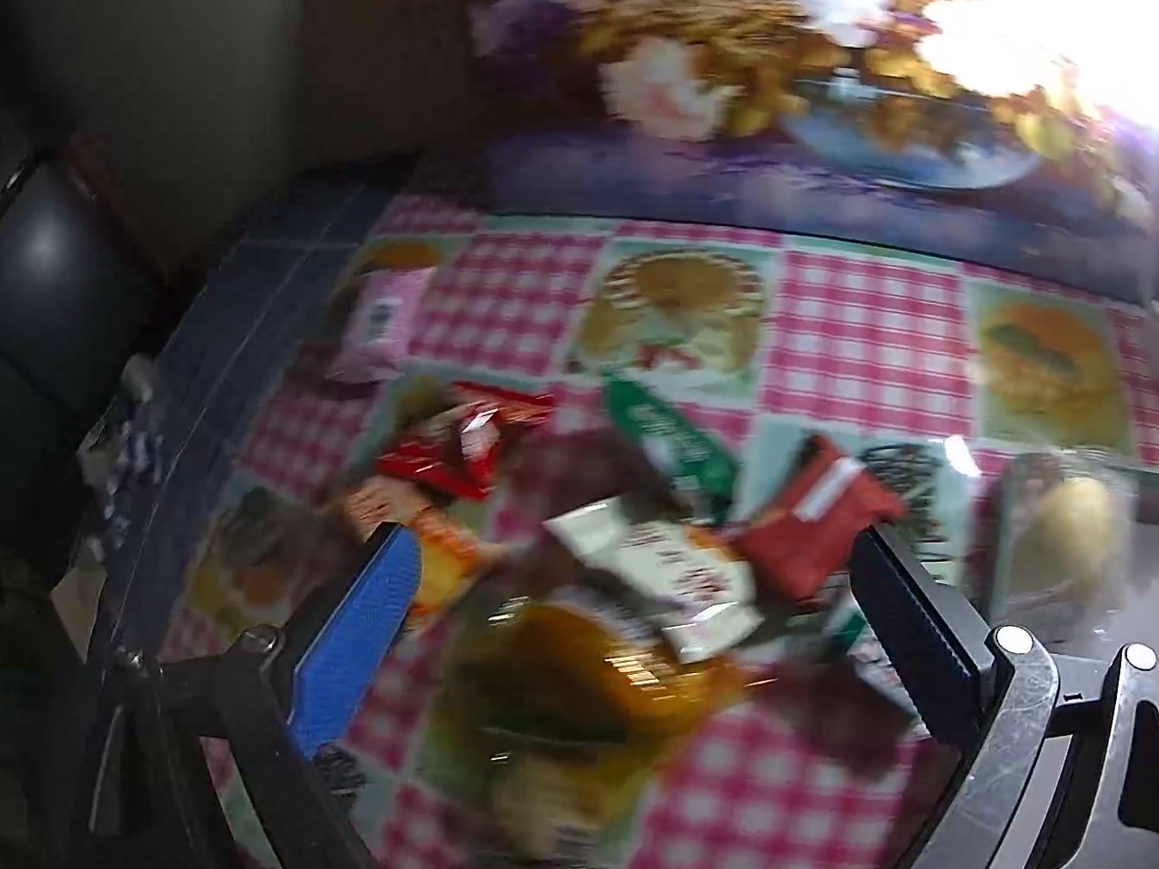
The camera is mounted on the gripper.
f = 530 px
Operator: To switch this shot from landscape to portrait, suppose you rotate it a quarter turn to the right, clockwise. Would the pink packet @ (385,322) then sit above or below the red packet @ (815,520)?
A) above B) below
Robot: A) above
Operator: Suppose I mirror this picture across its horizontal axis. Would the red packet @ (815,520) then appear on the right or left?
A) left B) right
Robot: B) right
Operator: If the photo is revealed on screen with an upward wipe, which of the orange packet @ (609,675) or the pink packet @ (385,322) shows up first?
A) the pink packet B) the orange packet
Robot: B) the orange packet
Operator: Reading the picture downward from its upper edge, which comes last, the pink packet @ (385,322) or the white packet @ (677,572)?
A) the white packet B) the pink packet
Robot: A) the white packet
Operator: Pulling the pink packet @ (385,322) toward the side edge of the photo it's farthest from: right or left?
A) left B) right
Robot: B) right
